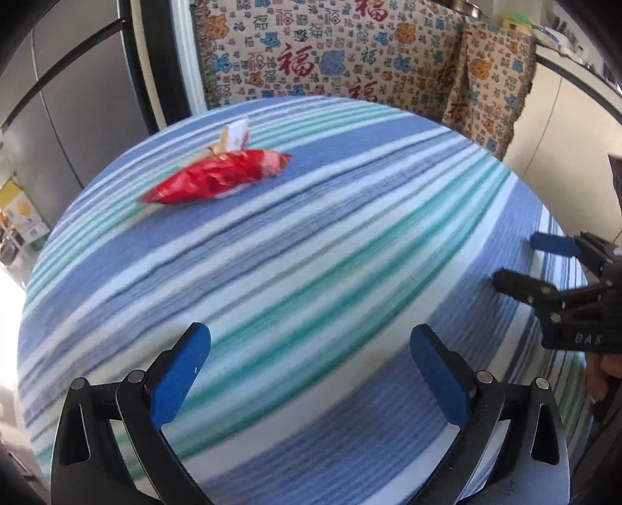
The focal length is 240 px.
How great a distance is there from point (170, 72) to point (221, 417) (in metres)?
0.842

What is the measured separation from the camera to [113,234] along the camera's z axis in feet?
0.580

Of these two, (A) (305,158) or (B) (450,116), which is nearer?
(A) (305,158)

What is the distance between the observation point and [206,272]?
149 millimetres

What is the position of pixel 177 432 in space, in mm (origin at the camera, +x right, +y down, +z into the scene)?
(-68, 90, 86)

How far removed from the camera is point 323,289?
0.142m

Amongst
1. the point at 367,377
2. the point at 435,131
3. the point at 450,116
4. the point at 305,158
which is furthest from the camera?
the point at 450,116

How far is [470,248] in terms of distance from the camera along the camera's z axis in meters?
0.162

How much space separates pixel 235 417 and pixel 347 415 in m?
0.055

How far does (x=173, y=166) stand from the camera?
0.785ft

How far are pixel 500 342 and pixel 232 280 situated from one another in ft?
0.593

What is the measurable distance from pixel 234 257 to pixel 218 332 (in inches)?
2.05

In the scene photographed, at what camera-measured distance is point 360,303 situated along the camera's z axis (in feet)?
0.446

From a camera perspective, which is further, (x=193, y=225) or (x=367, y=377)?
(x=193, y=225)

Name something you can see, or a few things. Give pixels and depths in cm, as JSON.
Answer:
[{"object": "striped tablecloth", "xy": [311, 253], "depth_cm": 15.9}, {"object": "crumpled red snack bag", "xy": [218, 179], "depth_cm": 17.4}]

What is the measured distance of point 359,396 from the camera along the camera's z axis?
0.343ft

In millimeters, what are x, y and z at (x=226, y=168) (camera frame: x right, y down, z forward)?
(-66, -71, 174)

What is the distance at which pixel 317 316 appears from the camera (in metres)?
0.132
